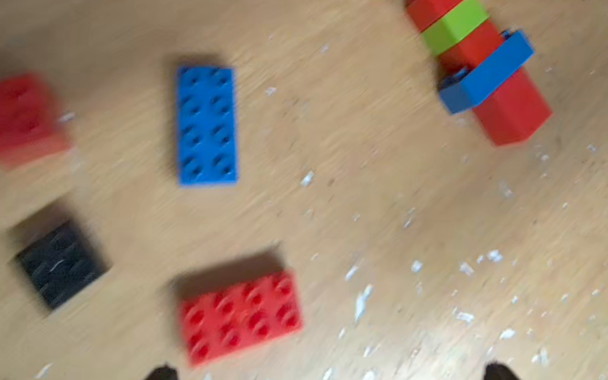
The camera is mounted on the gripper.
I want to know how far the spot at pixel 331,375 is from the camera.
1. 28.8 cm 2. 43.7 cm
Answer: 1. 28.8 cm
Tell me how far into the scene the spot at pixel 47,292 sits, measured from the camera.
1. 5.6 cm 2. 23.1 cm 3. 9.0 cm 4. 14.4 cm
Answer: 2. 23.1 cm
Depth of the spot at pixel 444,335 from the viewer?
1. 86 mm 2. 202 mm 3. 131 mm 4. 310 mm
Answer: 4. 310 mm
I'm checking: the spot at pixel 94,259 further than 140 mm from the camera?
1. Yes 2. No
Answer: 1. Yes
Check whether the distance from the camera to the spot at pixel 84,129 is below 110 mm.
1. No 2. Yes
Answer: 1. No
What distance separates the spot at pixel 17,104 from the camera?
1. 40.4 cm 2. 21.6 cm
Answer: 2. 21.6 cm
